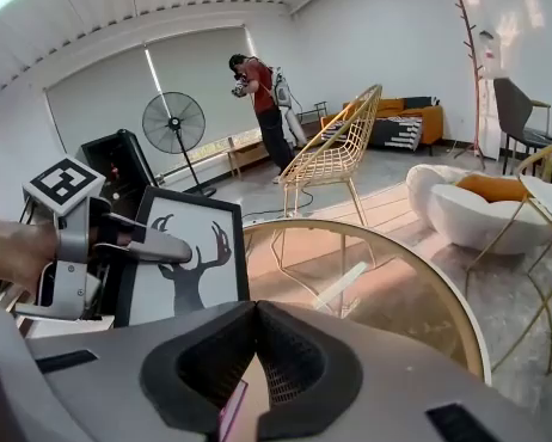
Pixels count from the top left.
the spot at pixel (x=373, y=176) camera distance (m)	1.59
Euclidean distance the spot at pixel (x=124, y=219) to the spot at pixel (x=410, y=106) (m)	3.01
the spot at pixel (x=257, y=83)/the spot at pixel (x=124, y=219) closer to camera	spot at pixel (x=124, y=219)
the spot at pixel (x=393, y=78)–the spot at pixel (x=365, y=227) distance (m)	2.89
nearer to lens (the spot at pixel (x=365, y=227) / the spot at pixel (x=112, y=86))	spot at pixel (x=365, y=227)
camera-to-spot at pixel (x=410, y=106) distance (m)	1.88
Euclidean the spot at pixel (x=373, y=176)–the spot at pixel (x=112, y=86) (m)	3.62
